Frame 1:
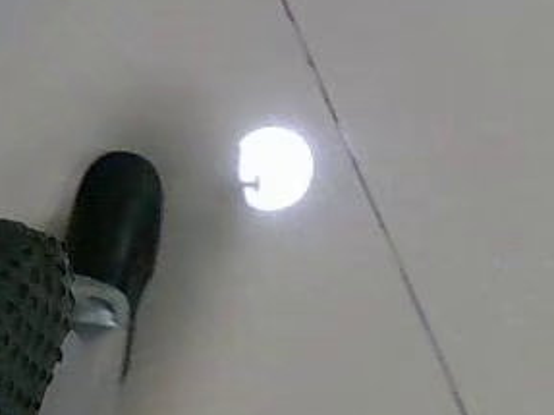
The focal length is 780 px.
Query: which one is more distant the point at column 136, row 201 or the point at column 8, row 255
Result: the point at column 136, row 201
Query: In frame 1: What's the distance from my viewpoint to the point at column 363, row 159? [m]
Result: approx. 0.635 m
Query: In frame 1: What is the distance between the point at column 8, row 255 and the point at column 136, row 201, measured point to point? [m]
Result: approx. 0.470 m
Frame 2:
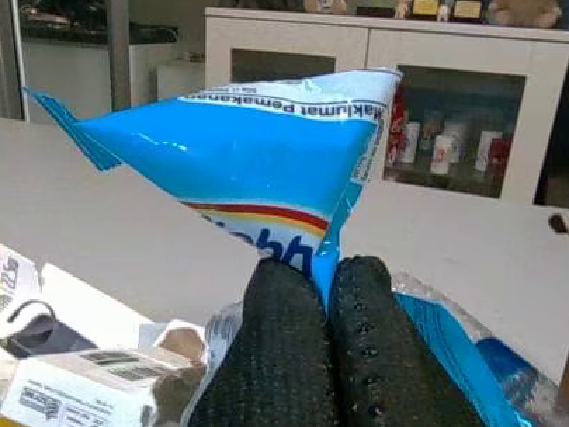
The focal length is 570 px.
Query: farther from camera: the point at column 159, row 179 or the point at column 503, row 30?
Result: the point at column 503, row 30
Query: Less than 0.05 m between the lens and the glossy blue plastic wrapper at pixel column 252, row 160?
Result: no
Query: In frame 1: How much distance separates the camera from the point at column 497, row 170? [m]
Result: approx. 0.641 m
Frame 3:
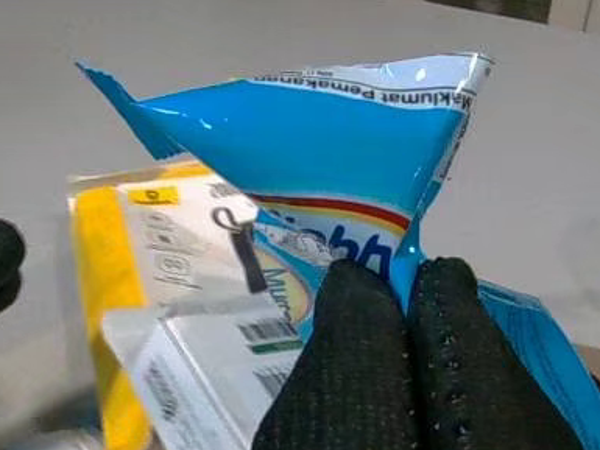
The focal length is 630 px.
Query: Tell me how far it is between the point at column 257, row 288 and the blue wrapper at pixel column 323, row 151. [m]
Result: approx. 0.149 m
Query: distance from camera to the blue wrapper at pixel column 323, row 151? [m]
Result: approx. 0.097 m
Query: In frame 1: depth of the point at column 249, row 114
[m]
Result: approx. 0.625 m
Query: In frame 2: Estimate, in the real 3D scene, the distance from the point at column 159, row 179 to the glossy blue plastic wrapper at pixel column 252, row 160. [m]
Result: approx. 0.017 m
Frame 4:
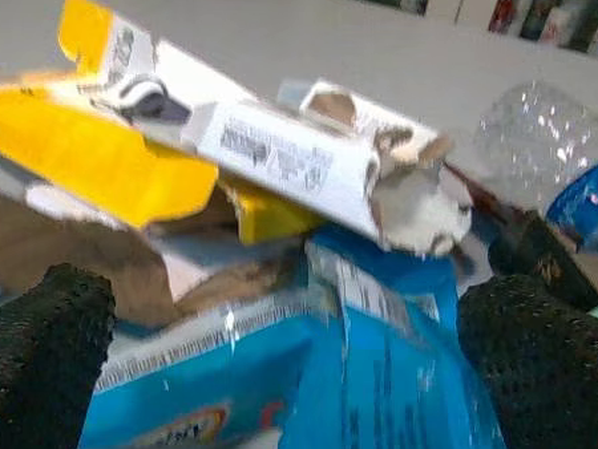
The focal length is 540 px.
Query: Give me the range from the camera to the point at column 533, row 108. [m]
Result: approx. 0.240 m
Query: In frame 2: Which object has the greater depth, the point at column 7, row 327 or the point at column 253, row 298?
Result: the point at column 7, row 327
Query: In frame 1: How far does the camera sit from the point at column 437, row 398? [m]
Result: approx. 0.651 m
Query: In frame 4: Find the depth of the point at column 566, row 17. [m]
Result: approx. 1.107 m
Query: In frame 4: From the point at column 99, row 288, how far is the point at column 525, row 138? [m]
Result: approx. 0.197 m
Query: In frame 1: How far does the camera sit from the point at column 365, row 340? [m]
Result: approx. 0.643 m
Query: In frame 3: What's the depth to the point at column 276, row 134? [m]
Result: approx. 0.098 m
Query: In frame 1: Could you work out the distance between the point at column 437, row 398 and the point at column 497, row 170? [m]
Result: approx. 0.197 m
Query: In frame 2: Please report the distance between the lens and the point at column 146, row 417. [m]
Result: approx. 0.179 m
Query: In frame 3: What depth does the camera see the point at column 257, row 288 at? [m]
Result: approx. 0.240 m
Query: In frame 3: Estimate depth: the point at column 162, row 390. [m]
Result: approx. 0.157 m
